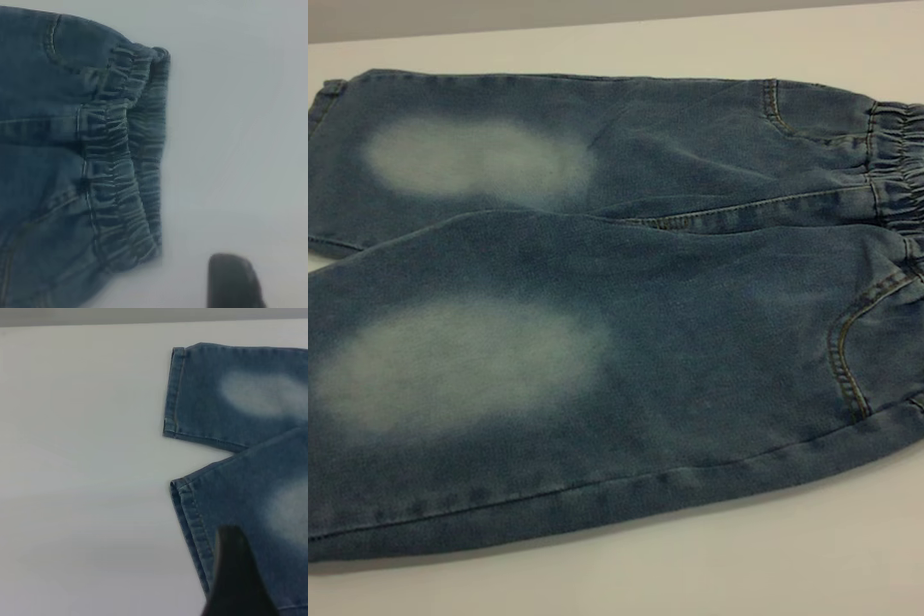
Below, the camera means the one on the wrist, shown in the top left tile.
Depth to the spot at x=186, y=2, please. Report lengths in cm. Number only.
60.3
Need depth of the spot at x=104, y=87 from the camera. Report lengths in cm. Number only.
54.2
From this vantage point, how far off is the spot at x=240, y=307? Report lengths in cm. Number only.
10.5
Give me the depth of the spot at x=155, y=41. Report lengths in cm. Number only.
57.4
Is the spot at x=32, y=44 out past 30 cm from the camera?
yes
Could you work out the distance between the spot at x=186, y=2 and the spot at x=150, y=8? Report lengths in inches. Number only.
1.4
